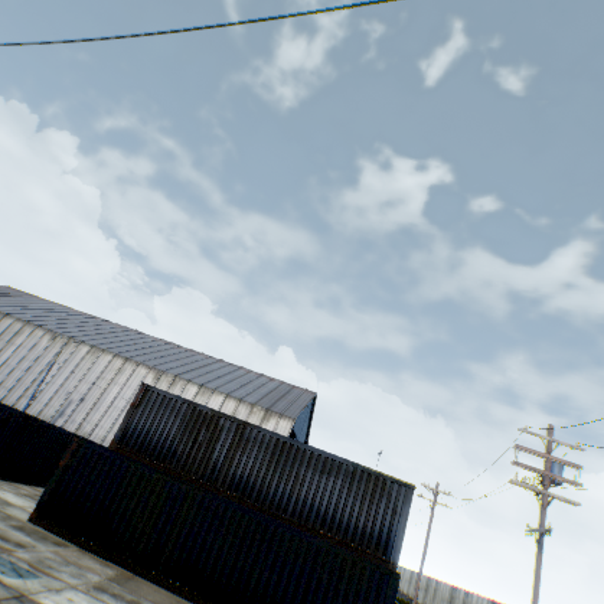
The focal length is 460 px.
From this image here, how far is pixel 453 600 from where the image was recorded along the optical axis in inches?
1603

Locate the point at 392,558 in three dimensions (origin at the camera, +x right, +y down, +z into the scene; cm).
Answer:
(324, 922, 1742)

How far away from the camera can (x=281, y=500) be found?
18446 millimetres

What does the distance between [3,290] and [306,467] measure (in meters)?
60.7

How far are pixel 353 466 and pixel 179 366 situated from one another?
35.6 meters

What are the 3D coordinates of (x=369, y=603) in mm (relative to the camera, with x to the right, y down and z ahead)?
(2033, 9138, 14761)

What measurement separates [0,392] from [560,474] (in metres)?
48.1

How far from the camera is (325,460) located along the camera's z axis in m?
19.0

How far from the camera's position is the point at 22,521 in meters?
15.8

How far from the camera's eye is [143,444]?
19558mm

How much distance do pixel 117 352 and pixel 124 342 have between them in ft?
18.4

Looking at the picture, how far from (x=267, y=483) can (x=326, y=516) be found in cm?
256

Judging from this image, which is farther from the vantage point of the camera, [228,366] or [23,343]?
[228,366]

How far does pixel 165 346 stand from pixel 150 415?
129 ft

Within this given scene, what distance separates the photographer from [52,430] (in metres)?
26.0

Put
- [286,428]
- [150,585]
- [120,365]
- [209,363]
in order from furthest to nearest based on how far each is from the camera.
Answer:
1. [209,363]
2. [120,365]
3. [286,428]
4. [150,585]

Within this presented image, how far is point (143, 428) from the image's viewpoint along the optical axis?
19.8 m

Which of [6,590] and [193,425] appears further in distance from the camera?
[193,425]

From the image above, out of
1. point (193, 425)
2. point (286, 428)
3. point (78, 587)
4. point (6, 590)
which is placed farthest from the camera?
point (286, 428)

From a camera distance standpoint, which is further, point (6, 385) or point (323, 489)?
point (6, 385)

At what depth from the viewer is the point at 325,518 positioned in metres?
18.1

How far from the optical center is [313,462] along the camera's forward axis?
1900 centimetres

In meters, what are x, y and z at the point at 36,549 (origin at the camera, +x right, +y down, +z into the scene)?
(-7.47, 6.94, 13.19)
